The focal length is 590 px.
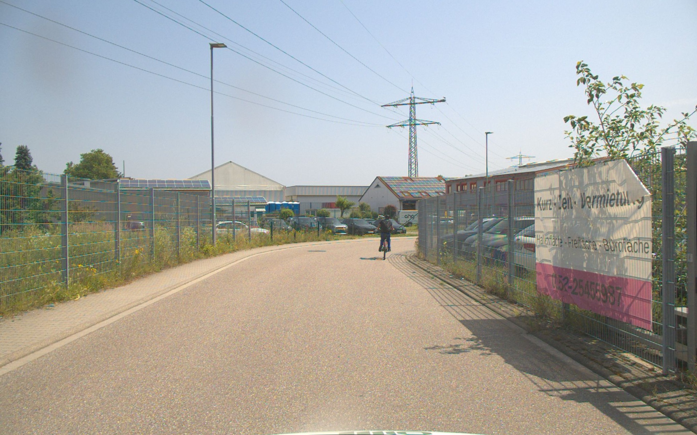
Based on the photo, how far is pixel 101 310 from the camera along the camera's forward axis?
889cm

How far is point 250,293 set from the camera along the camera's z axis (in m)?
11.2

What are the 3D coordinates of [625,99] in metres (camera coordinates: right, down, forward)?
(3.33, -1.34, 7.20)

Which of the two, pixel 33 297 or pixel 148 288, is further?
pixel 148 288

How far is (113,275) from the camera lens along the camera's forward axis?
12.3 meters

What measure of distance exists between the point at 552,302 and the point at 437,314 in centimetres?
171

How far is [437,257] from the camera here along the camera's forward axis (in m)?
18.3

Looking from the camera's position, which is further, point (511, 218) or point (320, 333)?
point (511, 218)

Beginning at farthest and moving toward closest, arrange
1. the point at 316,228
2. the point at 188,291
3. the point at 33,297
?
1. the point at 316,228
2. the point at 188,291
3. the point at 33,297

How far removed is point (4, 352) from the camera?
625 cm

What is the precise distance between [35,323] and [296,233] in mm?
24264

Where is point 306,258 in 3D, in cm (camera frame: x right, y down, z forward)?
(-174, 153, 2113)

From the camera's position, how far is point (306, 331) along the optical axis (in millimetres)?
7696

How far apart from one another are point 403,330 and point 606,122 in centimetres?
357

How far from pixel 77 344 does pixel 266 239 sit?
22.3m

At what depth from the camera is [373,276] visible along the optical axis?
14.8 m

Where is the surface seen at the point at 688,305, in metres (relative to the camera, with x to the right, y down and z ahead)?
(3.86, 1.01, 6.77)

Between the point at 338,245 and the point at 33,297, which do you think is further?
the point at 338,245

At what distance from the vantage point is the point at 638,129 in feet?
25.3

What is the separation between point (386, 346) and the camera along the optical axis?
6.98 metres

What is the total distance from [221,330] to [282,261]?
37.9 feet

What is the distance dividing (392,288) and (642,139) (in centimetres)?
628

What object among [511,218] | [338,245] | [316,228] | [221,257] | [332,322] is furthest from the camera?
[316,228]
